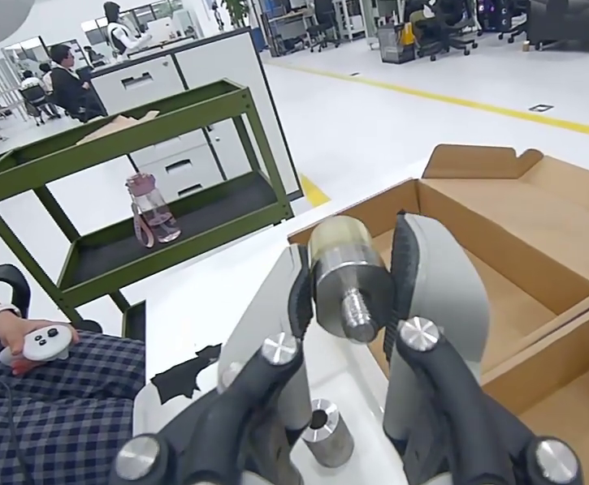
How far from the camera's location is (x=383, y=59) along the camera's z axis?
4783mm

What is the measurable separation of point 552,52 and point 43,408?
14.487 feet

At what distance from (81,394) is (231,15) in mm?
6724

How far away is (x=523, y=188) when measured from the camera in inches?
21.73

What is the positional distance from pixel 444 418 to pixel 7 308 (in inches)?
32.52

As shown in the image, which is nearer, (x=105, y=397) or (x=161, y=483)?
(x=161, y=483)

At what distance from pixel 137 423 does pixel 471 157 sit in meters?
0.539

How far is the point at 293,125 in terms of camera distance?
3.441m

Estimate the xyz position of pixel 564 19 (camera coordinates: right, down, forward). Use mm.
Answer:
(2386, -2038, 3089)

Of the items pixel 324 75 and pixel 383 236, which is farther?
pixel 324 75

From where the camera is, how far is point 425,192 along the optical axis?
554 mm

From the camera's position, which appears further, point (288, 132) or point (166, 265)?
point (288, 132)

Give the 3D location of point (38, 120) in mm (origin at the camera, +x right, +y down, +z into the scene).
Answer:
(-3592, -1707, 5995)

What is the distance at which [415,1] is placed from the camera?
415.8 centimetres

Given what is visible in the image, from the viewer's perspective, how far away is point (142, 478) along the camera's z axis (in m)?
0.071

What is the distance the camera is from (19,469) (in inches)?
21.30

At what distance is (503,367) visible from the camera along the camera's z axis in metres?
0.279

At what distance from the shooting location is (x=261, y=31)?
6.369 meters

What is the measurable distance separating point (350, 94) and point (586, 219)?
3633mm

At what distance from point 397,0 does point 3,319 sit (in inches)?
195.51

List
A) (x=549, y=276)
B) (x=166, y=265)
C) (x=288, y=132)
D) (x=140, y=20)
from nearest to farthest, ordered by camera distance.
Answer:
(x=549, y=276), (x=166, y=265), (x=288, y=132), (x=140, y=20)

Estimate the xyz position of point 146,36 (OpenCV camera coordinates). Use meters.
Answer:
(-2.060, -2.840, 5.734)

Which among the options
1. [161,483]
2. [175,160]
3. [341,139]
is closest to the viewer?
[161,483]
